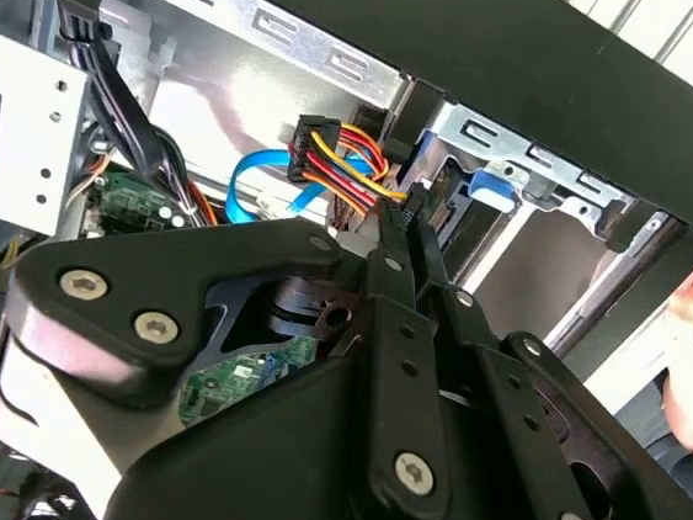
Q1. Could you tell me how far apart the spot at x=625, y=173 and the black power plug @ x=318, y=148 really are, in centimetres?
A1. 10.4 centimetres

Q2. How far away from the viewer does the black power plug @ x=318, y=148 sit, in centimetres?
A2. 17.5 centimetres

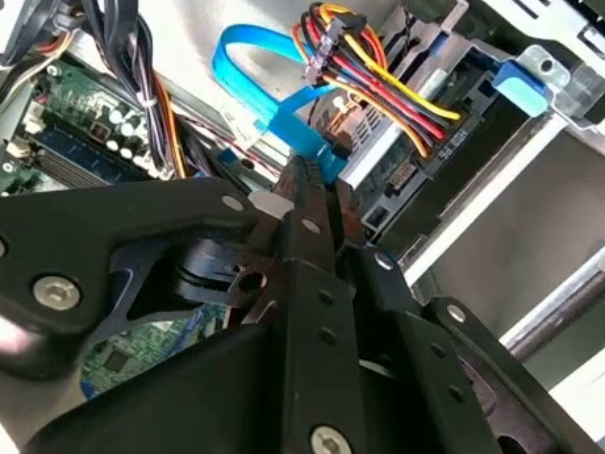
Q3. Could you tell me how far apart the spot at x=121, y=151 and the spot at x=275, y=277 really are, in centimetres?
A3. 23.3 centimetres

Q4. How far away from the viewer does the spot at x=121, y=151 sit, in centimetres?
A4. 30.7 centimetres

